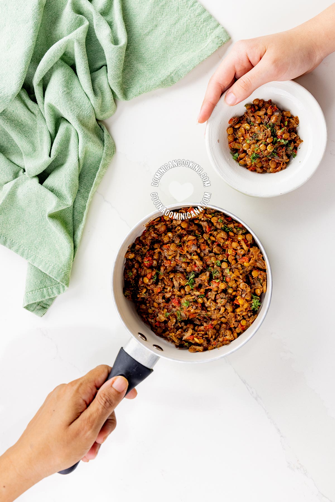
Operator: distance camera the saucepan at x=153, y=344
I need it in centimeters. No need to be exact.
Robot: 51 cm
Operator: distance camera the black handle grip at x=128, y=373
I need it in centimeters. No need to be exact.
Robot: 47 cm
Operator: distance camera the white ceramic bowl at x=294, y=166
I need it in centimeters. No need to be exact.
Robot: 52 cm
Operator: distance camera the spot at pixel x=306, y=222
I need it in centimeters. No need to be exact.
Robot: 56 cm
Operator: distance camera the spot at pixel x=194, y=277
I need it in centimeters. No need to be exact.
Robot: 52 cm
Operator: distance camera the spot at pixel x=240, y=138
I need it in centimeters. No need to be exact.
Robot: 53 cm
